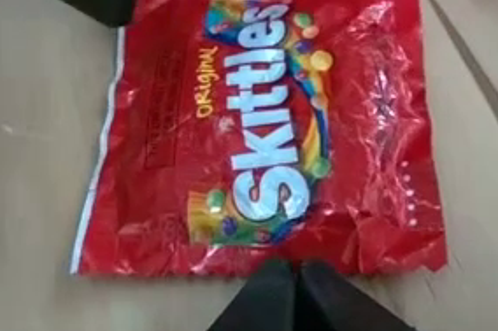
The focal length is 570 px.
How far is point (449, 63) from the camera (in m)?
0.124
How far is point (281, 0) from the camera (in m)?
0.134
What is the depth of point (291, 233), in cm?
11.2
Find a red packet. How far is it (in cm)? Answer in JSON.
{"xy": [269, 161], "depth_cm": 11.7}
